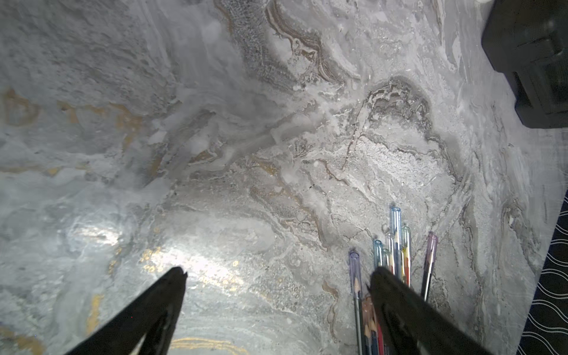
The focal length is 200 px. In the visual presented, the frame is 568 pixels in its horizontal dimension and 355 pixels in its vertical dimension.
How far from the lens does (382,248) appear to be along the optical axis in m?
0.222

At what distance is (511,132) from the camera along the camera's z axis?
1.148ft

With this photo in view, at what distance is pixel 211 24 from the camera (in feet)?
0.433

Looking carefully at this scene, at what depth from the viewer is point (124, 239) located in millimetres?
123

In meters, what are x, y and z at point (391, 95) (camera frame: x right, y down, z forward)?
(0.120, -0.073, 0.211)

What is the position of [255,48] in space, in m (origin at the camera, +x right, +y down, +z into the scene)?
(-0.018, -0.082, 0.145)

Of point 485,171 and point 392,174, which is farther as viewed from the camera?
point 485,171

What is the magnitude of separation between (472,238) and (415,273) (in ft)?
0.481

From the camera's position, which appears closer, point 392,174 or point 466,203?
point 392,174

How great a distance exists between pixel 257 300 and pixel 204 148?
12.5 cm

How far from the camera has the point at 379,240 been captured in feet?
0.716

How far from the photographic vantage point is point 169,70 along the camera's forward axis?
0.124 m

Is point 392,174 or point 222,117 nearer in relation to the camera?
point 222,117

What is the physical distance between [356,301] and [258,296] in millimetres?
121

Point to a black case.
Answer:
(538,61)

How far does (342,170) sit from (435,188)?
166 mm

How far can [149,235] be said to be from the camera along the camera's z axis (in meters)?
0.128

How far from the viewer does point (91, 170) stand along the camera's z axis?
4.45 inches
